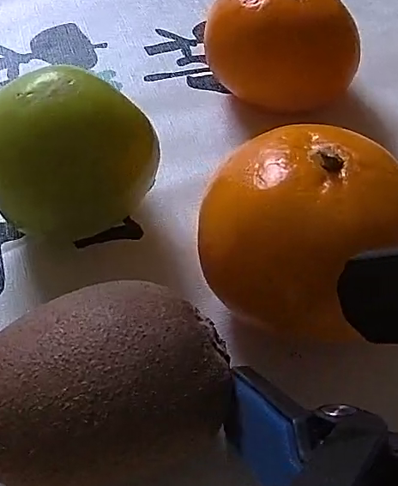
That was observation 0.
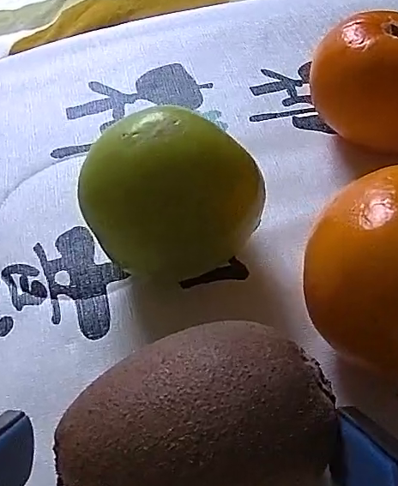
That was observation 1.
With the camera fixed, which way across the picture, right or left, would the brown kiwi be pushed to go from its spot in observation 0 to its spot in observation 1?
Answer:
Right
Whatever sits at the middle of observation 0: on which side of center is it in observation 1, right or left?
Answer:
Right
